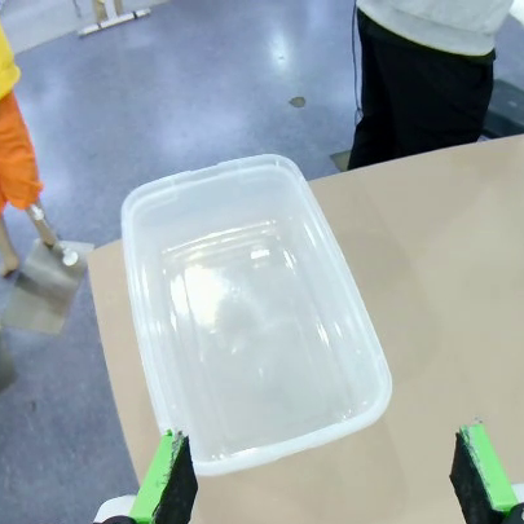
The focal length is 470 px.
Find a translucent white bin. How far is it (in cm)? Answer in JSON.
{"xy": [265, 365], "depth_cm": 52.8}
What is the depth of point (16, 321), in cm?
147.1
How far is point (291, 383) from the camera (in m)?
0.521
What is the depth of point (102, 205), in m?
1.731
